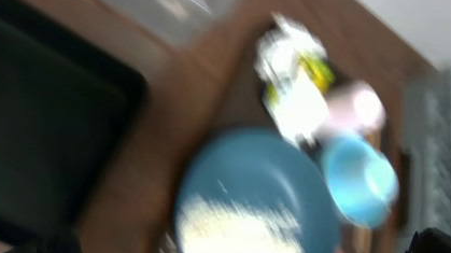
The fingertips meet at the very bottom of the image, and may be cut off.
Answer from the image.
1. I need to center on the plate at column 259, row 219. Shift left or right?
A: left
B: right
B
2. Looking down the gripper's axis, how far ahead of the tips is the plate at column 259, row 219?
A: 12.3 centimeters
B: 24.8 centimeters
B
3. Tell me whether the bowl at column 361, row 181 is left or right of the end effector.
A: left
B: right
B
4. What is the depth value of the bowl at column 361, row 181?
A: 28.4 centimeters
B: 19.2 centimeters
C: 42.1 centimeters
C
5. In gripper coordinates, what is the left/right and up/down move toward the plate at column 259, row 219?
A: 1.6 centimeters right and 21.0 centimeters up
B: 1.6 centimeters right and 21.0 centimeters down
B
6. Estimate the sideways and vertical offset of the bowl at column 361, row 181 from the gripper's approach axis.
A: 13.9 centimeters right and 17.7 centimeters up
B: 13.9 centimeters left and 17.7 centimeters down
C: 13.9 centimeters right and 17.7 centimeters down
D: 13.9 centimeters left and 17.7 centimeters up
C
